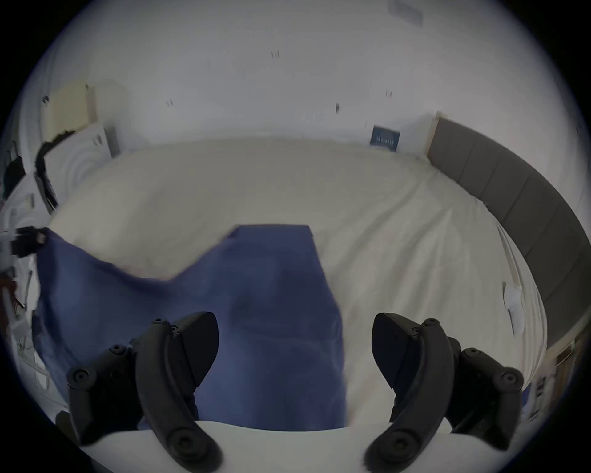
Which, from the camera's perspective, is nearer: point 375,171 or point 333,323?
point 333,323

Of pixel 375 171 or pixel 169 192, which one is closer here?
pixel 169 192

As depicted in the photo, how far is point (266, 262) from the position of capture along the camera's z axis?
22.0 cm

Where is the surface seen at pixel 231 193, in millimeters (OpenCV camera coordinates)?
(-139, -94, 357)

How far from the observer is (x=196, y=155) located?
1.802 feet

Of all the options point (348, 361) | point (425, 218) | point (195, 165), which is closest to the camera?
point (348, 361)

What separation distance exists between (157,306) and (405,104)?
127.1 centimetres

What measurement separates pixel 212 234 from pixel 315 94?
88.1 centimetres

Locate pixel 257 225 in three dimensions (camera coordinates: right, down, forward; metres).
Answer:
(-0.062, -0.017, 0.278)

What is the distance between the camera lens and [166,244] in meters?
0.243

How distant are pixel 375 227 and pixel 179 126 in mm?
1190

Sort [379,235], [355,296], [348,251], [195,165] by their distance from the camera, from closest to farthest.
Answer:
[355,296] → [348,251] → [379,235] → [195,165]

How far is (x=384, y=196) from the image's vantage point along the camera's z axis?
38.7cm

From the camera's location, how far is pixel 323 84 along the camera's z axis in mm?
662

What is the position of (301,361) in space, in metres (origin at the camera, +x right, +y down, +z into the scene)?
(0.006, 0.125, 0.145)

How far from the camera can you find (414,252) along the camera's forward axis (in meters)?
0.259

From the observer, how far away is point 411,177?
50.1 centimetres

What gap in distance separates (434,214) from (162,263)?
0.574 metres

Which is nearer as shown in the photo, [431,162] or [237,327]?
[237,327]

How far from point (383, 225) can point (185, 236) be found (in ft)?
1.172

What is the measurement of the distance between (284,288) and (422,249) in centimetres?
25.7

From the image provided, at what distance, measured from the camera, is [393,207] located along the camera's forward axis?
0.350 m

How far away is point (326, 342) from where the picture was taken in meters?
0.164
